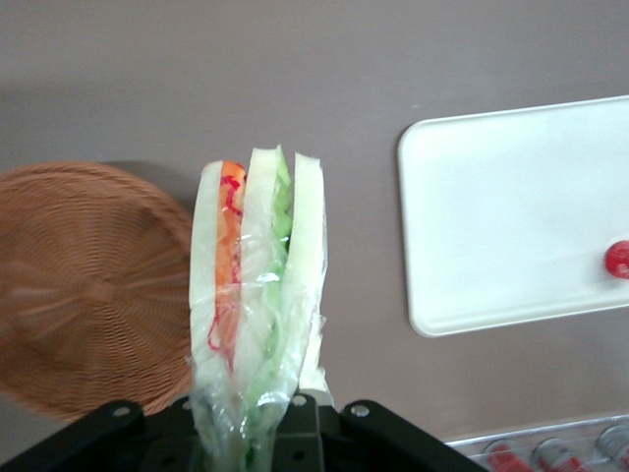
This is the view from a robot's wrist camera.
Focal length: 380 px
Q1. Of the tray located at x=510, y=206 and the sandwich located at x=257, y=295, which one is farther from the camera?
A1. Between the sandwich located at x=257, y=295 and the tray located at x=510, y=206, the more distant from the lens is the tray.

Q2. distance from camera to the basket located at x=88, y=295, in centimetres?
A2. Measured from the camera, the basket located at x=88, y=295 is 44 cm away.

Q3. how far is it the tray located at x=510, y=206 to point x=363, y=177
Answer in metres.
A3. The straight-line distance between the tray located at x=510, y=206 and point x=363, y=177 is 0.19 m.

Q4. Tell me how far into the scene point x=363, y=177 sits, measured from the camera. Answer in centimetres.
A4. Point x=363, y=177 sits 44 cm from the camera.

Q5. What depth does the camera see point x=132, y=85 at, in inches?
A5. Point x=132, y=85 lies at roughly 16 in from the camera.

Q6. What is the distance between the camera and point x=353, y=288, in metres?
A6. Measured from the camera, point x=353, y=288 is 0.47 m away.

